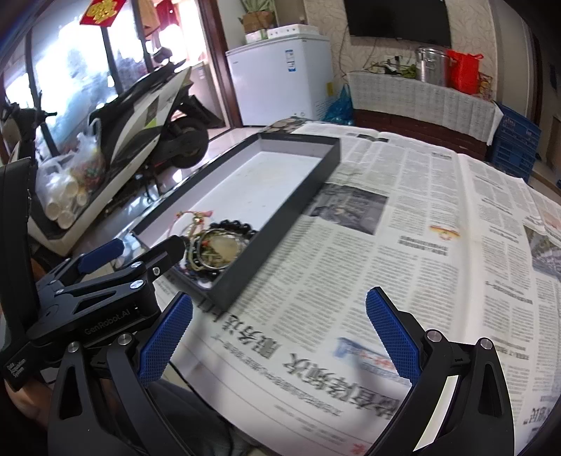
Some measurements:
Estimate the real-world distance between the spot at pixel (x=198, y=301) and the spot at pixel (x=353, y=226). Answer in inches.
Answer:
7
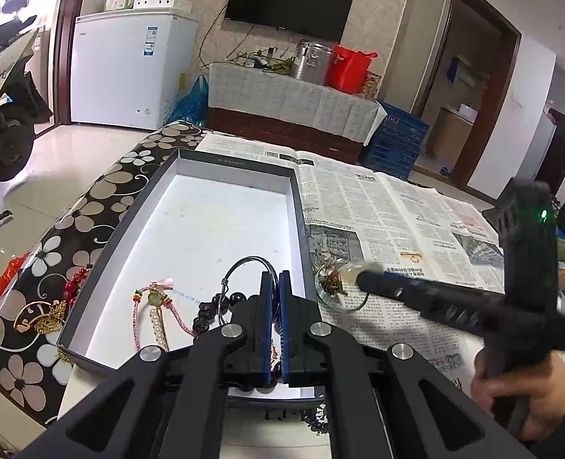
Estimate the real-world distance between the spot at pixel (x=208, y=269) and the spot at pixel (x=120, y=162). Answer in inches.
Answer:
10
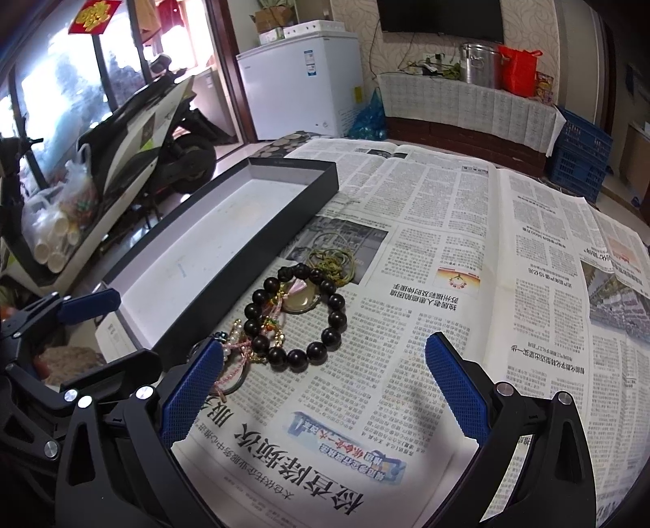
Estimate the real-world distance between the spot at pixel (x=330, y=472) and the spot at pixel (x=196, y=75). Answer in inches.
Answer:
105
